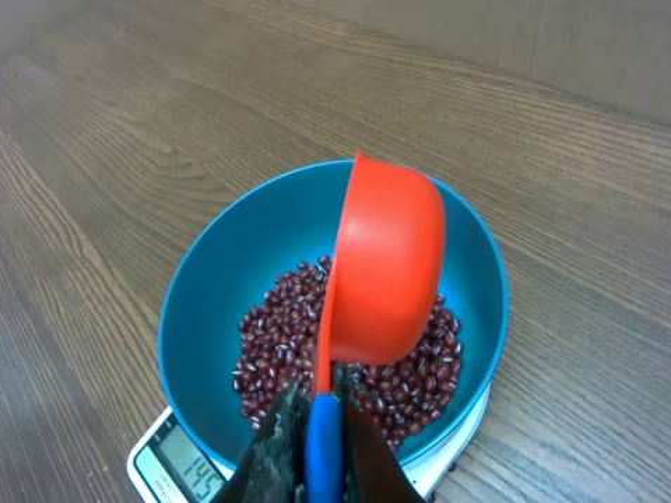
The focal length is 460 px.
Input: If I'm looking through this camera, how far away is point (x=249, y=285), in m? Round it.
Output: 0.29 m, roughly.
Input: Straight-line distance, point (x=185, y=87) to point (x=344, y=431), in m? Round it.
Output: Close to 0.56 m.
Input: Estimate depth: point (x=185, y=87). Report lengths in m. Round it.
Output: 0.55 m, roughly.
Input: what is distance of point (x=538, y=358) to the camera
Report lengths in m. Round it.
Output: 0.28 m or so.
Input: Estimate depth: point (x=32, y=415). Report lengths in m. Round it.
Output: It's roughly 0.34 m from the lens.
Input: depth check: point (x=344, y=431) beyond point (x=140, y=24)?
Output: No.
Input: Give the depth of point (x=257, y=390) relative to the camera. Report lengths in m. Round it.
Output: Point (x=257, y=390) sits about 0.25 m away.
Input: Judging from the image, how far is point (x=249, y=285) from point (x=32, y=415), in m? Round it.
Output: Close to 0.21 m.
